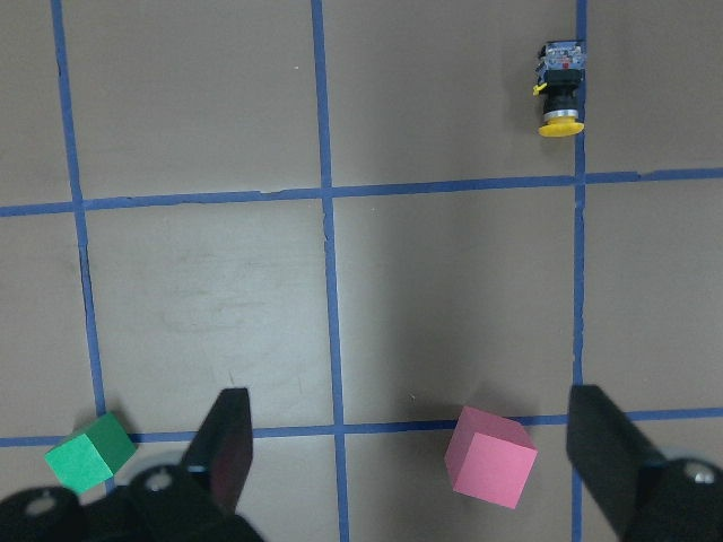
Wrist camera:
Q: To swap the pink cube at <490, 454> and the green cube at <88, 456>, which way should someone at the camera slide the pink cube at <490, 454>, left or right?
A: Left
Q: Along the camera's left-right direction, which way would the green cube at <88, 456> have to move to get closer to the pink cube at <490, 454>: left or right?
A: Right
